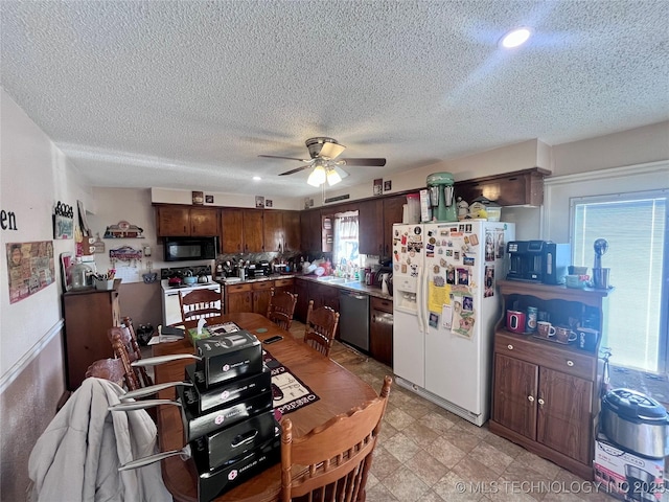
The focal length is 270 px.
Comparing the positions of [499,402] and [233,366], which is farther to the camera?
[499,402]

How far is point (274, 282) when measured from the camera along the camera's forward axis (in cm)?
493

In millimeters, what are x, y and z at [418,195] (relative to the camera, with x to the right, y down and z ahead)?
(919, -611, 2967)

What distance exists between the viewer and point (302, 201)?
5586mm

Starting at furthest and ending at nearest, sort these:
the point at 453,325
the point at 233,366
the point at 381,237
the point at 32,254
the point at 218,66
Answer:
the point at 381,237
the point at 453,325
the point at 32,254
the point at 218,66
the point at 233,366

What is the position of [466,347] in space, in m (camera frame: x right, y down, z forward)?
(1.14, 0.84, 2.35)

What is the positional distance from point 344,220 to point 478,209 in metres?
2.75

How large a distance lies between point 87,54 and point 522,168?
2949mm

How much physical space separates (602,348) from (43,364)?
3.96 metres

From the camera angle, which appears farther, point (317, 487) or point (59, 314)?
point (59, 314)

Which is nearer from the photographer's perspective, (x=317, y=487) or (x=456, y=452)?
(x=317, y=487)

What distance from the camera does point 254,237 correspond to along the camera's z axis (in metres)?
5.11

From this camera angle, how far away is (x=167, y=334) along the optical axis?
215 centimetres

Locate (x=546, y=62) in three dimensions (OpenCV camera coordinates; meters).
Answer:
(1.00, -0.89, 1.28)

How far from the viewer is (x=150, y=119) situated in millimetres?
1841

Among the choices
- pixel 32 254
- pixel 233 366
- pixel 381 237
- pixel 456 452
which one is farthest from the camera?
pixel 381 237

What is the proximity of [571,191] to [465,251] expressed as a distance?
1035 mm

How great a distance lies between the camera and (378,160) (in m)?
2.17

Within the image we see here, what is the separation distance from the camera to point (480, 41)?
3.71 feet

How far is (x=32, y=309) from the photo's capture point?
1.72m

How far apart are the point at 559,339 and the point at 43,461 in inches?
112

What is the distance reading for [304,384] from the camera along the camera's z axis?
148 cm

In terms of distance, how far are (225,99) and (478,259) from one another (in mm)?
2159
